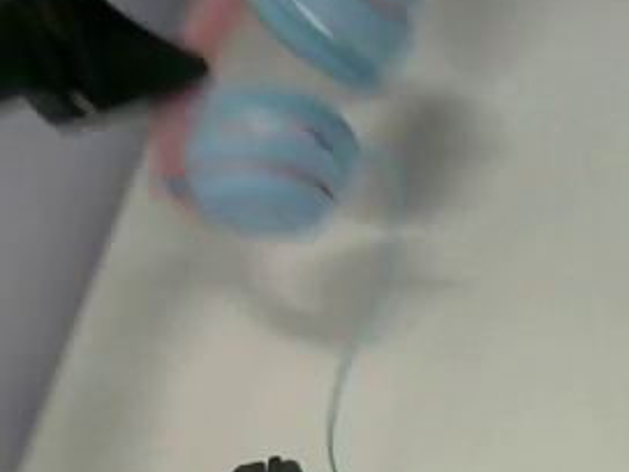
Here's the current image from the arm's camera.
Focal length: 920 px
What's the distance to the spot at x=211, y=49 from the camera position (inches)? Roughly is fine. 22 in or so.
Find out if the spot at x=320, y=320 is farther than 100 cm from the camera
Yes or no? No
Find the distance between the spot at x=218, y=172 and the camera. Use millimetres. I'd say 428 mm.
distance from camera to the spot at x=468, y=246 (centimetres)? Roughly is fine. It's roughly 48 cm from the lens.
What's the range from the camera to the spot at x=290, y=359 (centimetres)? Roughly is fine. The camera is 55 cm from the spot at x=290, y=359.
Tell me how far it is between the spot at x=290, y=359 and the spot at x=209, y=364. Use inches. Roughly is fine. I get 3 in.
